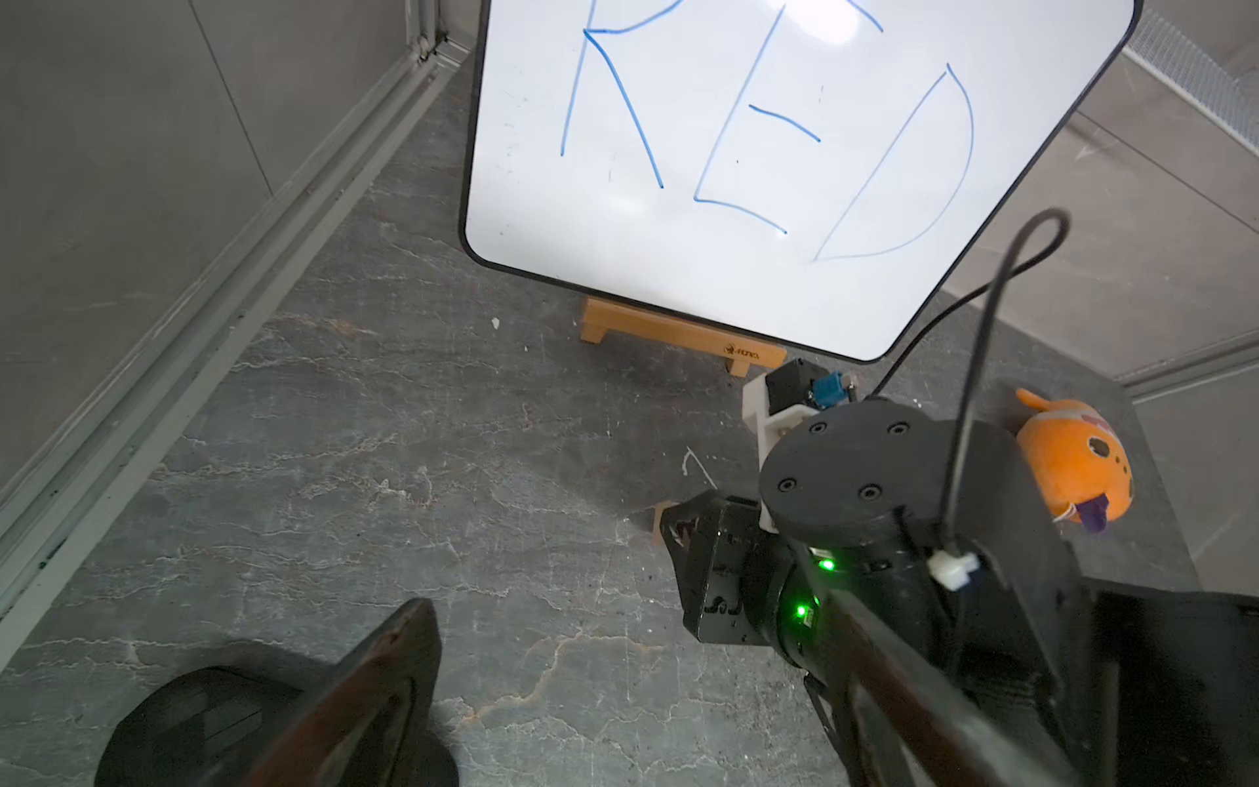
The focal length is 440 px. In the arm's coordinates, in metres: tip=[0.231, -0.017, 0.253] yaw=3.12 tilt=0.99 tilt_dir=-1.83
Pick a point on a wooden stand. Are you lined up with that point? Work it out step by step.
Wooden stand: pixel (605, 315)
Where the gripper would land if lowered straight down: (508, 625)
Gap right in the picture ≈ 0.048 m
Gap up in the picture ≈ 0.211 m
Picture right, in the arm's axes = (cos(yaw), sin(yaw)) = (cos(3.12), sin(3.12)) = (-1.000, 0.022)
Picture up, in the arm's axes = (-sin(yaw), cos(yaw)) = (-0.022, -1.000)
Move = gap right × picture right + gap up × picture up = 0.048 × (-1.000, 0.022) + 0.211 × (-0.022, -1.000) = (-0.053, -0.210) m
Target = tip + move = (0.231, -0.017) + (-0.053, -0.210) = (0.178, -0.227) m
Distance to move = √((-0.053)² + (-0.210)²) = 0.217 m
Lined up (within 0.02 m)? 0.217 ≥ 0.02, so no
